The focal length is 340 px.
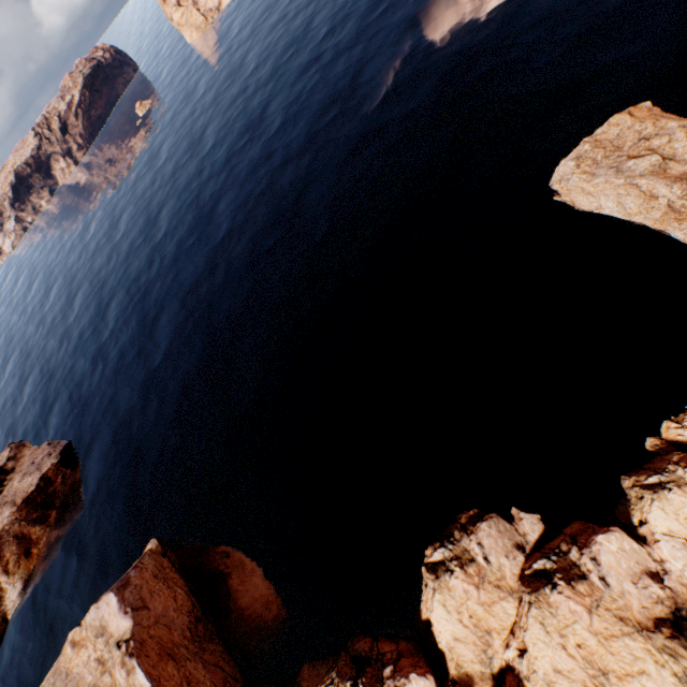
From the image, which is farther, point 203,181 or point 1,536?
point 203,181

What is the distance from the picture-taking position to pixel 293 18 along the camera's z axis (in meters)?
69.1

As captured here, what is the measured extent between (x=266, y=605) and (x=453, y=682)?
14.2 metres

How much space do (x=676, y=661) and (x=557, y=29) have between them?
1801 inches

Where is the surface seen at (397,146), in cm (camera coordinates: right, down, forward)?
(592, -2152, 3753)

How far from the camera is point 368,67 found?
46.9 metres

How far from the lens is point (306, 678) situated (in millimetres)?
21109

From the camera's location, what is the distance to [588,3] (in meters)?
31.0

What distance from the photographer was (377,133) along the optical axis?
40.3m

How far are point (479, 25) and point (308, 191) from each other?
25.7 meters

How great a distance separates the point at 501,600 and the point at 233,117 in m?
80.3

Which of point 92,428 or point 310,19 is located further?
point 310,19

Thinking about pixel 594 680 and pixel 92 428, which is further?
pixel 92 428

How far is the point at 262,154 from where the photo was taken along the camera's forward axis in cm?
5394

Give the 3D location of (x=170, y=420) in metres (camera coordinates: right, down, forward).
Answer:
(-20.53, 9.09, 40.69)

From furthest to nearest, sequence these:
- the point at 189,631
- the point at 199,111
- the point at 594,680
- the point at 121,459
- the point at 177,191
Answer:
1. the point at 199,111
2. the point at 177,191
3. the point at 121,459
4. the point at 189,631
5. the point at 594,680

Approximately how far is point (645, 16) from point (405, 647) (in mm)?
48599

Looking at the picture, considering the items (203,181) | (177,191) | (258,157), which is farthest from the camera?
(177,191)

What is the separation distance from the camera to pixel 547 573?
646 inches

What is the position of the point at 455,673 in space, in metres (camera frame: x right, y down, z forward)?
(5.86, 17.24, 17.94)

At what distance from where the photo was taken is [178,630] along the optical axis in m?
24.3

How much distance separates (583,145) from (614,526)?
24.3 m

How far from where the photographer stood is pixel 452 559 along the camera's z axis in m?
19.1
